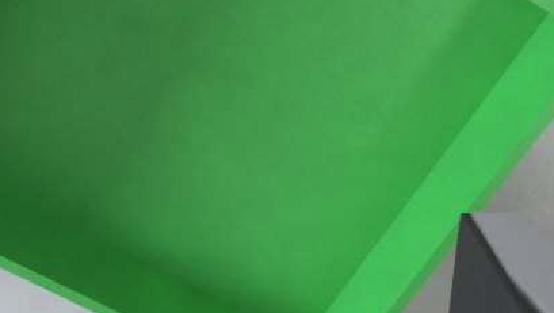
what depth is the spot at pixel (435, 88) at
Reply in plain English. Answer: The distance between the lens and the spot at pixel (435, 88) is 26.6 cm.
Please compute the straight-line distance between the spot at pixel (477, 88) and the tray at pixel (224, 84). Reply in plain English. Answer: Between the spot at pixel (477, 88) and the tray at pixel (224, 84), the distance is 7.8 cm.
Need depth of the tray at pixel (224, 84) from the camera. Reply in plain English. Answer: The photo places the tray at pixel (224, 84) at a depth of 26.1 cm.
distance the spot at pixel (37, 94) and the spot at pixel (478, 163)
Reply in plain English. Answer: The spot at pixel (37, 94) and the spot at pixel (478, 163) sit about 13.3 cm from each other.
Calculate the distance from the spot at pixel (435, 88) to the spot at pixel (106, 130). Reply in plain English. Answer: The Euclidean distance from the spot at pixel (435, 88) to the spot at pixel (106, 130) measures 10.2 cm.
